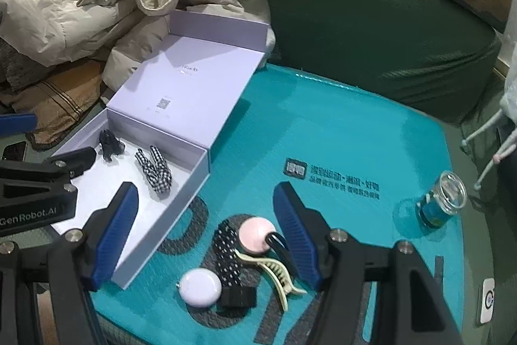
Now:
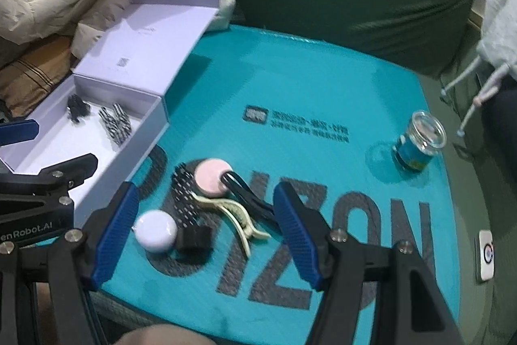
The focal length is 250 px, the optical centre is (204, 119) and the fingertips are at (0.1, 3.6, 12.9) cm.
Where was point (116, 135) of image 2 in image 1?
[156, 185]
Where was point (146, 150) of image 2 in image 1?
[187, 201]
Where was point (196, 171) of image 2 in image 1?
[240, 229]
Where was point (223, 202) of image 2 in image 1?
[266, 261]
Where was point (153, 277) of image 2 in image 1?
[194, 329]
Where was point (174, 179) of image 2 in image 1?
[219, 236]
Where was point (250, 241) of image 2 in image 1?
[288, 296]
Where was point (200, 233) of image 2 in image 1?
[246, 293]
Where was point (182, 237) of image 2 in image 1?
[228, 296]
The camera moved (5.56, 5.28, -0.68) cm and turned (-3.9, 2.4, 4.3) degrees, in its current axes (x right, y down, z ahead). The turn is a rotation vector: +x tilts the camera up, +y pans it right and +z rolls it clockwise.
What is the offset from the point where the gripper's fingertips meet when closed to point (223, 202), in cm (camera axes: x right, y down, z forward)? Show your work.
Match in image 1: (266, 261)
Lens distortion: too large to triangulate
Estimated depth ≈ 29.6 cm
Right of the camera ≈ 2.3 cm
Down from the camera ≈ 10.1 cm
Offset = (right, down, depth) - fingertips = (2.3, 10.1, 29.6) - (0.1, 3.6, 12.9) = (2.2, 6.5, 16.7) cm
Between the fingers? no
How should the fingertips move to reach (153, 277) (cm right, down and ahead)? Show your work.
Match in image 1: (194, 329)
Lens distortion: too large to triangulate
Estimated depth ≈ 24.7 cm
Right of the camera ≈ -6.0 cm
Down from the camera ≈ 18.5 cm
Offset = (right, down, depth) - fingertips = (-6.0, 18.5, 24.7) - (0.1, 3.6, 12.9) = (-6.1, 14.9, 11.8) cm
Between the fingers? no
